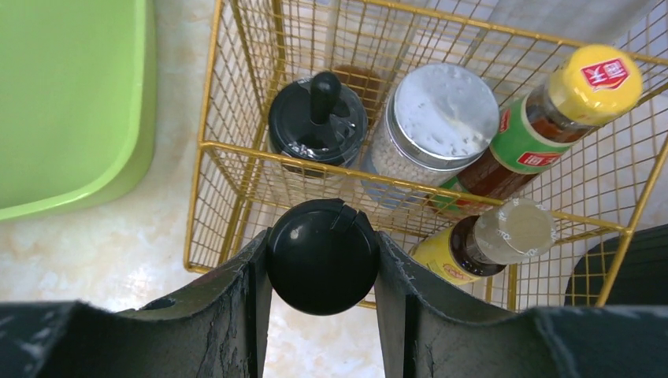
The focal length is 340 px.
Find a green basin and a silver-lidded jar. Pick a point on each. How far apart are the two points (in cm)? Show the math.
Green basin: at (77, 43), depth ≈ 37.5 cm
Silver-lidded jar: at (437, 126), depth ≈ 17.2 cm
Difference in the image plane ≈ 36.3 cm
Depth difference = 37.5 - 17.2 = 20.3 cm
Distance = sqrt(difference in the image plane^2 + depth difference^2) = sqrt(36.3^2 + 20.3^2) = 41.6 cm
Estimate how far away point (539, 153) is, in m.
0.17
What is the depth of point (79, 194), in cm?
25.4
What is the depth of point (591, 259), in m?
0.33
